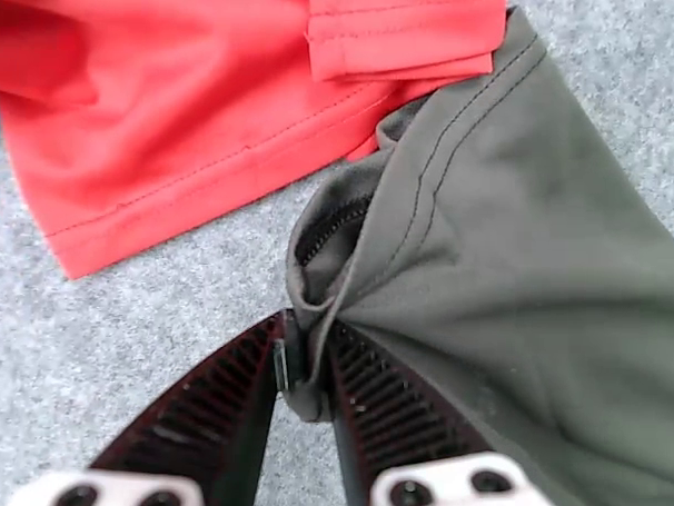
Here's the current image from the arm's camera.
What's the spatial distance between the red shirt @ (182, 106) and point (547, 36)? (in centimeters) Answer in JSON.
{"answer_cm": 12.8}

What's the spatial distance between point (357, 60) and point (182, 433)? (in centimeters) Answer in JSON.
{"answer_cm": 10.8}

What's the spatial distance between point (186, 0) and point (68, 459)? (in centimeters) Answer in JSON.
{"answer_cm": 17.8}

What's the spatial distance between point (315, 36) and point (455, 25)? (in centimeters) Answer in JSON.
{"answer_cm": 4.1}

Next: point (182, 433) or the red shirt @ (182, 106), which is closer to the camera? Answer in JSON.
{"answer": "point (182, 433)"}

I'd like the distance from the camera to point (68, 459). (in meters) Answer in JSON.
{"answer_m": 0.202}

